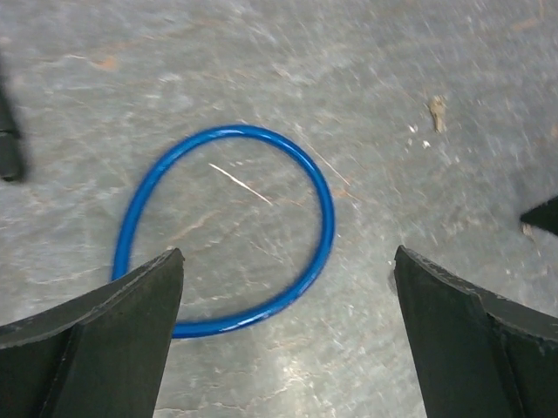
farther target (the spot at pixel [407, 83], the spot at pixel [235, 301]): spot at pixel [407, 83]
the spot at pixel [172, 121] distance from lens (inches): 14.1
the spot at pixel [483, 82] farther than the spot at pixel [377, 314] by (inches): 5.0
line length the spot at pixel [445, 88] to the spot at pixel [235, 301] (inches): 14.7
